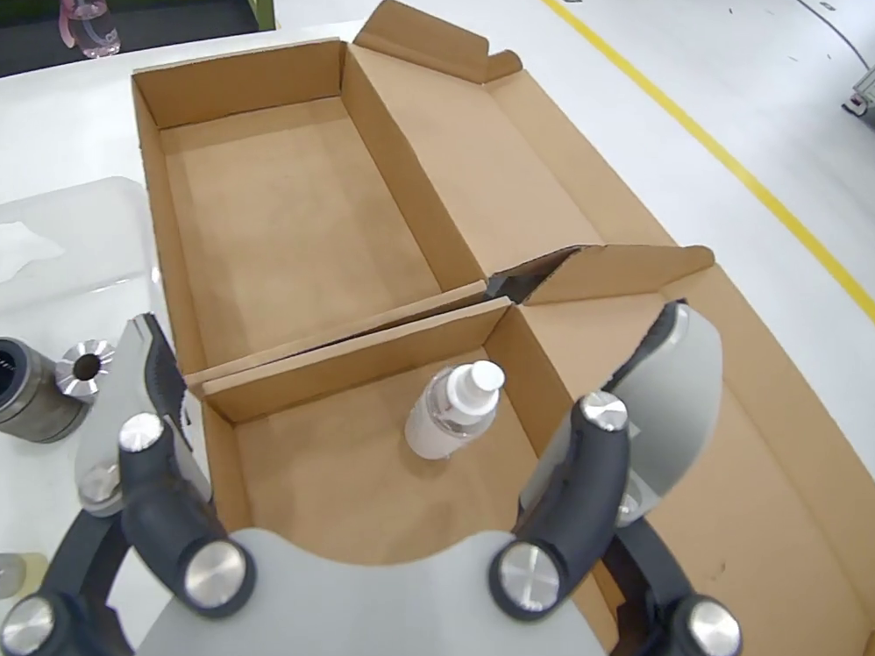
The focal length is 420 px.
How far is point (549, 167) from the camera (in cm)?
48.2
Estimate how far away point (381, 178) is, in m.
0.43
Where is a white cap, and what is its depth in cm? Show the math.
Location: (473, 386)
Opposite edges: (447, 391), (499, 391)
Span in the image = 499 − 447 = 52 px
Actual span ≈ 2.6 cm
Depth = focal length × actual span / span in the image = 420 × 2.6 / 52 = 21.0 cm
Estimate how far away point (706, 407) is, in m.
0.08
